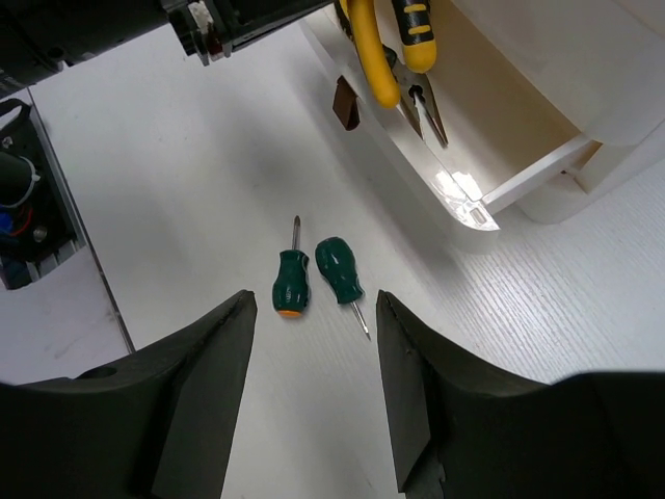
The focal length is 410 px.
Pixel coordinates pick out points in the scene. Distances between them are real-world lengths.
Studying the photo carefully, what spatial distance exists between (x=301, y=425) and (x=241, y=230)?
201 millimetres

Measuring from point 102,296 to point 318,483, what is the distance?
1.007 feet

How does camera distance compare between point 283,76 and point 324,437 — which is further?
point 283,76

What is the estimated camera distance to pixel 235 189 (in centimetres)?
43.5

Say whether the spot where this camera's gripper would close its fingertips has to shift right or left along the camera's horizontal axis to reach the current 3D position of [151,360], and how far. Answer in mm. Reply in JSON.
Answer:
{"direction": "left", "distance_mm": 32}

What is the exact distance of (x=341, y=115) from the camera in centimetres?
28.9

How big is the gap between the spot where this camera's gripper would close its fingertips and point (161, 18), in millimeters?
151

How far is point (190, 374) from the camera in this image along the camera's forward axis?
0.083 m

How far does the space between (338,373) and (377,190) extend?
0.576ft

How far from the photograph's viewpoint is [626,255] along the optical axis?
1.073 ft

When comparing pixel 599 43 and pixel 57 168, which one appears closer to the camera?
pixel 599 43

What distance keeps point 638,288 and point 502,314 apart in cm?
10.5

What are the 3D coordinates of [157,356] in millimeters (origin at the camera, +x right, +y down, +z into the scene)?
(-38, 22, 87)

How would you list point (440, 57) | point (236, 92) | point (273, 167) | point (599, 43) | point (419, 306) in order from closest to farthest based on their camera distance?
1. point (599, 43)
2. point (440, 57)
3. point (419, 306)
4. point (273, 167)
5. point (236, 92)

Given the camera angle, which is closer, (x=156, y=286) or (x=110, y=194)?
(x=156, y=286)

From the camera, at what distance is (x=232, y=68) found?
466mm

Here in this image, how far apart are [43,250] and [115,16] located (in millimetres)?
411

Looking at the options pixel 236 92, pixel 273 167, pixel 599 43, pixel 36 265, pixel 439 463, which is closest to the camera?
pixel 439 463

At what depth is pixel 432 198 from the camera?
0.234 metres

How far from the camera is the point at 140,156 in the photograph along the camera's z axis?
1.569 ft

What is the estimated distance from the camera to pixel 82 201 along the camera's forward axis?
49.0 centimetres

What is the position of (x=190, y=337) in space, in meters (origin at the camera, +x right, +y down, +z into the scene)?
(-0.035, 0.020, 0.099)

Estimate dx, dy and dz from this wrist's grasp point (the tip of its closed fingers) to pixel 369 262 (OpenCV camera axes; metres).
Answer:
(0.040, -0.010, 0.232)

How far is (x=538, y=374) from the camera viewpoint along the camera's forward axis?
1.075 feet

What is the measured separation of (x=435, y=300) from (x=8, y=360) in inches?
19.39

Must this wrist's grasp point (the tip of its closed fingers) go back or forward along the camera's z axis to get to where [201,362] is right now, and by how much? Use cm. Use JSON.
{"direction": "back", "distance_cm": 6.0}

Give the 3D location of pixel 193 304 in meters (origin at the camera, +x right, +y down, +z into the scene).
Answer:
(-0.145, 0.050, 0.423)
